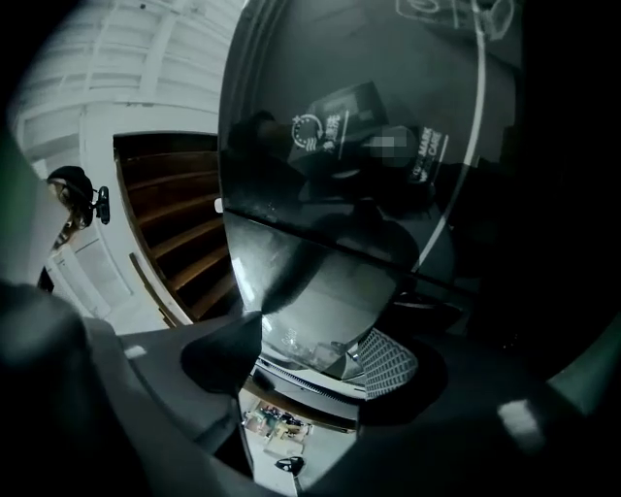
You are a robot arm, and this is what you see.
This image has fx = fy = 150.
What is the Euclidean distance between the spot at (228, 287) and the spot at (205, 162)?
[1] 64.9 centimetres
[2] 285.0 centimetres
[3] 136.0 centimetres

3

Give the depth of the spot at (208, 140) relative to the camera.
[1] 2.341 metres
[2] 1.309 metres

2

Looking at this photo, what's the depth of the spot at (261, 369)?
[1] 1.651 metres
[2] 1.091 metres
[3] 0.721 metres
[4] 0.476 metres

4

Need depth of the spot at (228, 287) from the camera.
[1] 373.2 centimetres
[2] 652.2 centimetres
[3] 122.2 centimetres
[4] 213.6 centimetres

3

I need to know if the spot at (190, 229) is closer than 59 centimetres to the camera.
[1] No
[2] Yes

1

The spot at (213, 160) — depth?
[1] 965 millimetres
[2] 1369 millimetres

2

